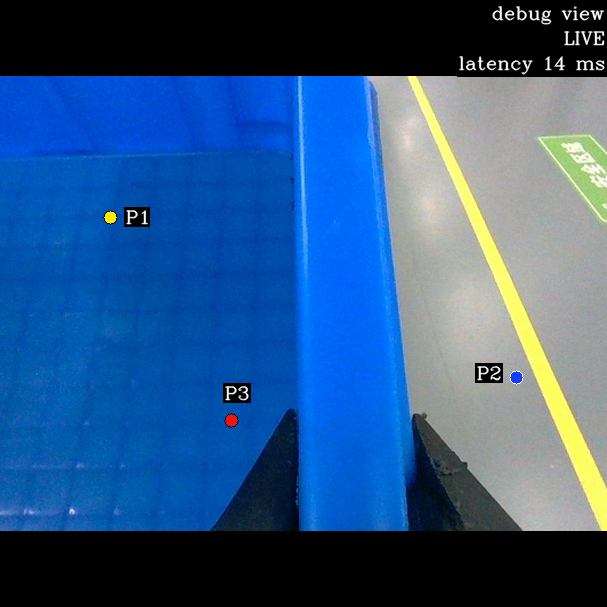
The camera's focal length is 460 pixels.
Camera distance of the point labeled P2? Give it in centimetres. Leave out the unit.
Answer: 118
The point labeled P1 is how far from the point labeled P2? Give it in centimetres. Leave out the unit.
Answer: 117
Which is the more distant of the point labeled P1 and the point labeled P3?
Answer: point labeled P1
